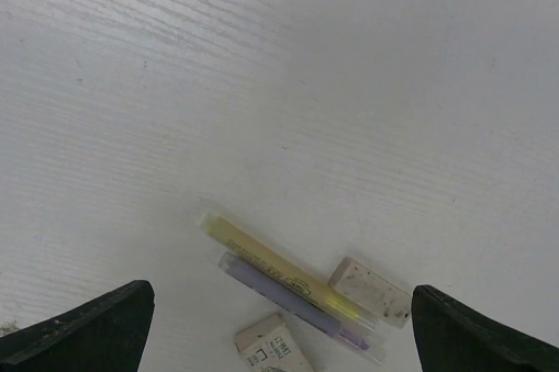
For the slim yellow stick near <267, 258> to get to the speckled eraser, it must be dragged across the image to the right.
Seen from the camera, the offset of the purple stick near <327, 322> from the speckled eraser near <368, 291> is 0.023 m left, 0.018 m down and 0.001 m forward.
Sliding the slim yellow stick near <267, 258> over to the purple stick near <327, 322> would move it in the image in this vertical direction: down.
